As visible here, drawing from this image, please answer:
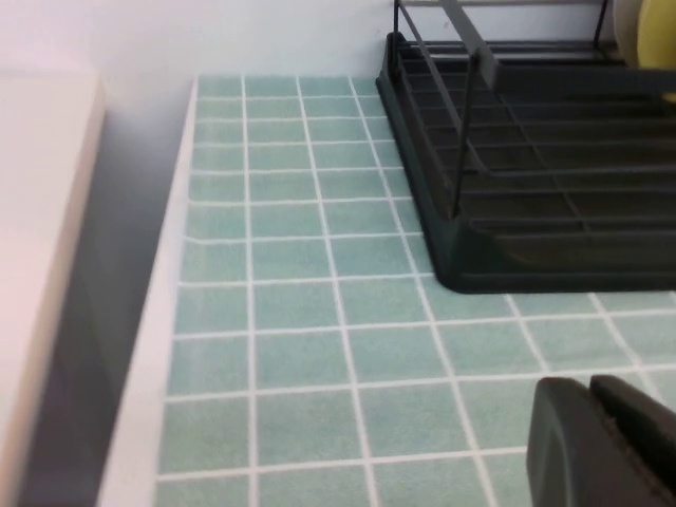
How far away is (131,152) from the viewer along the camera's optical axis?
0.61m

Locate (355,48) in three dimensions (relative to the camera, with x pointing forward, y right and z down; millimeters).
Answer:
(580, 13, -190)

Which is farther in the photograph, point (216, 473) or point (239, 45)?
point (239, 45)

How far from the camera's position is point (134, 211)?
0.66 metres

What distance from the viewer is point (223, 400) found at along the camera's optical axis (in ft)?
0.95

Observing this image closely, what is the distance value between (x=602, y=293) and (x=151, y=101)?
0.42 metres

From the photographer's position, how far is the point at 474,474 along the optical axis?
26.5 centimetres

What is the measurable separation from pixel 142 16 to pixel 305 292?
327 millimetres

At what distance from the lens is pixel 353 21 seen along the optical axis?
0.57 metres

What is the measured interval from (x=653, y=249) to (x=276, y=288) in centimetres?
20.9

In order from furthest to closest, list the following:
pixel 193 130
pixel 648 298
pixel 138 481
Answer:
pixel 193 130 → pixel 648 298 → pixel 138 481

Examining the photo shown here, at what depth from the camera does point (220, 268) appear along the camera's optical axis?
0.37m

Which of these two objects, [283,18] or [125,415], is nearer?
[125,415]

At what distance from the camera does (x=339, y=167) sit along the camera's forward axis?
46.3 centimetres

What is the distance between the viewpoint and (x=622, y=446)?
8.7 centimetres

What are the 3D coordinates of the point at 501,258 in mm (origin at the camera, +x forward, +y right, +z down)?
(347, 87, -1)

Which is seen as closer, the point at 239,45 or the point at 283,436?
the point at 283,436

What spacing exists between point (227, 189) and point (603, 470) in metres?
0.38

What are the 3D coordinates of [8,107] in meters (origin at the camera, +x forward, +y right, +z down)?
(0.528, -0.270, -0.124)

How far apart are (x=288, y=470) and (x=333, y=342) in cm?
7.5

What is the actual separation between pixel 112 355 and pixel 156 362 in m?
0.50

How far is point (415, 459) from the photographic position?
269 millimetres

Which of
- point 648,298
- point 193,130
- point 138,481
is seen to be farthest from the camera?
point 193,130
